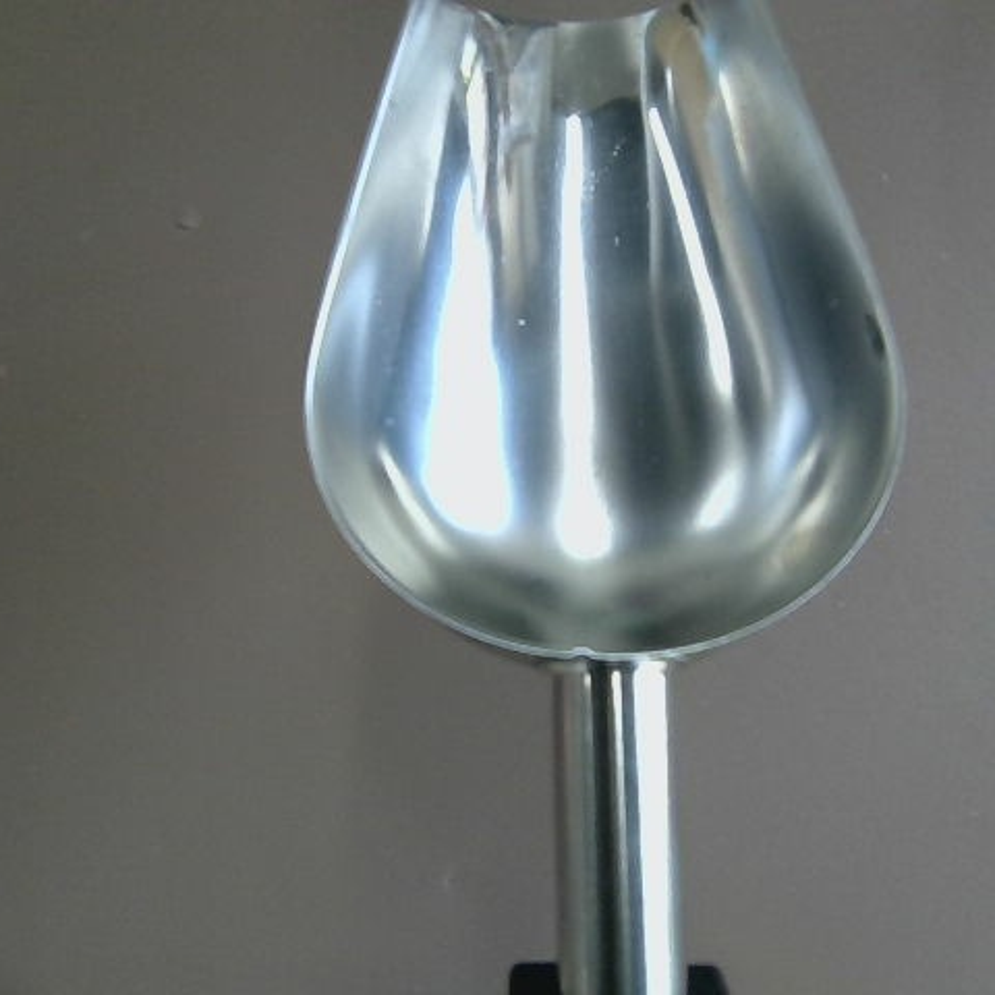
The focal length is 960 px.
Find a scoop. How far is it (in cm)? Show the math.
Position in the image: (606, 388)
Opposite edges: (324, 497), (884, 497)
Size in pixels = 884 − 324 = 560 px
Actual size ≈ 9.1 cm
Depth = focal length × actual size ÷ size in pixels = 960 × 9.1 ÷ 560 = 15.6 cm
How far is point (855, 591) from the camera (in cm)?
30.2
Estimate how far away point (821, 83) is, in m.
0.30
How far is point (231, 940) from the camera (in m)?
0.31
